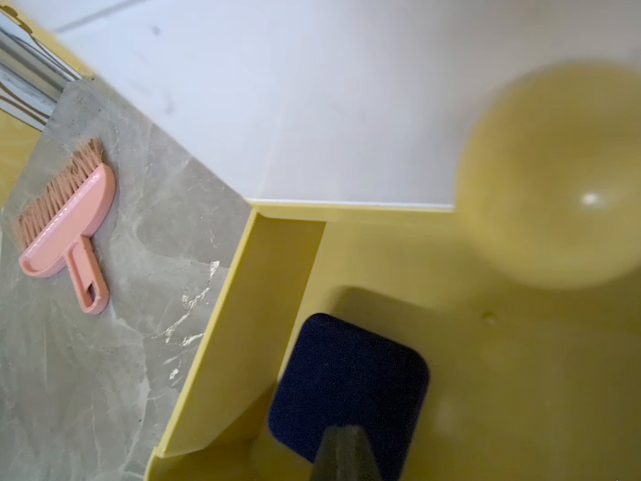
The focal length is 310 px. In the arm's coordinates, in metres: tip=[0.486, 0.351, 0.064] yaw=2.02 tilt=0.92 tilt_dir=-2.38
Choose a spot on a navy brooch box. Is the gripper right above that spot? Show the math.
Navy brooch box: pixel (347, 371)
Going straight down, the gripper lands at: (366, 436)
Error right in the image: about -0.007 m
Error up in the image: about 0.022 m
Image right, in the arm's axes = (cos(yaw), sin(yaw)) = (cos(2.02), sin(2.02)) = (-0.434, 0.901)
Image up, in the arm's axes = (-sin(yaw), cos(yaw)) = (-0.901, -0.434)
Move = error right * image right + error up * image up = -0.007 * (-0.434, 0.901) + 0.022 * (-0.901, -0.434) = (-0.017, -0.016) m
Goal = tip + move = (0.486, 0.351) + (-0.017, -0.016) = (0.469, 0.335) m
Distance to move = sqrt((-0.017)^2 + (-0.016)^2) = 0.023 m
Lined up (within 0.02 m)? 0.023 >= 0.02, so no
